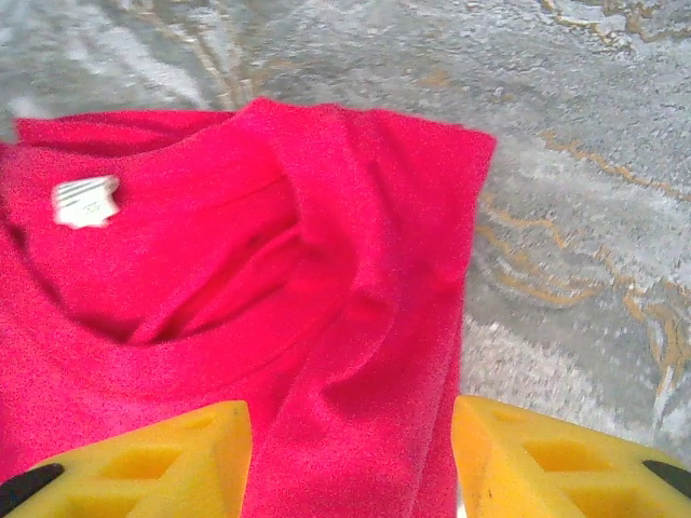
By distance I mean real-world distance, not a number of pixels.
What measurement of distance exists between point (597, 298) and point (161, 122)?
0.187 metres

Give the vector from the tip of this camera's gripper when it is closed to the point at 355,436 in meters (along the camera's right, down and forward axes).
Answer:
(0.002, 0.017, 0.032)

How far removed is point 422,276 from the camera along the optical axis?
14.5 centimetres

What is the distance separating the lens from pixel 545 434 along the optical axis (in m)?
0.072

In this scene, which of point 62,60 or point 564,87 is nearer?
point 564,87

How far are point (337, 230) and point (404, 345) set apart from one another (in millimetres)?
45

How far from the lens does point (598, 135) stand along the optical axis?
147 mm

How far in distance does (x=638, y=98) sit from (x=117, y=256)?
0.648ft

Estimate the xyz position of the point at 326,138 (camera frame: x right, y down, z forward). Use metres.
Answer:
(-0.006, -0.038, 0.131)

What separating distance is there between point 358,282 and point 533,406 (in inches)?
3.19

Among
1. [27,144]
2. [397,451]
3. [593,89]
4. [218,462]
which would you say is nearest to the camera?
[218,462]

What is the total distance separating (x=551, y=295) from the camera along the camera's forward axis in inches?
5.97

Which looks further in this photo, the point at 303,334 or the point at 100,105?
the point at 100,105

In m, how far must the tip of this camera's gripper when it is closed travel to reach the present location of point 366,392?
0.040

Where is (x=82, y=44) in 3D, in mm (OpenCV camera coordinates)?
(-126, -103, 199)

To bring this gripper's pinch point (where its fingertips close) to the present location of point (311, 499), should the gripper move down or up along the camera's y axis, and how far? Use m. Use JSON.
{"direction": "down", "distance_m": 0.037}

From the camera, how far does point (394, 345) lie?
0.140m

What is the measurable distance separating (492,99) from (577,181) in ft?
0.139

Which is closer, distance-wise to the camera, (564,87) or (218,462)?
(218,462)

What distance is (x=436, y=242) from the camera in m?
0.143

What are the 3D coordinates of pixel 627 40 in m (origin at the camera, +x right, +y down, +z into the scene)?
(0.097, -0.076, 0.144)

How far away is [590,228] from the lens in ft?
0.486

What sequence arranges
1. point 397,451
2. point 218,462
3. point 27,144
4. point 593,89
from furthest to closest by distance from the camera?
point 27,144 → point 593,89 → point 397,451 → point 218,462

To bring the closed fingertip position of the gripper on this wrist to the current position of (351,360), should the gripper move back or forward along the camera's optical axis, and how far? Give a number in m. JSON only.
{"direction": "forward", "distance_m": 0.042}

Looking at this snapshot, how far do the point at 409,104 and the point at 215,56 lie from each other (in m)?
0.089

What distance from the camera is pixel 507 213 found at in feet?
0.507

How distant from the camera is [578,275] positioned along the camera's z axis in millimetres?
149
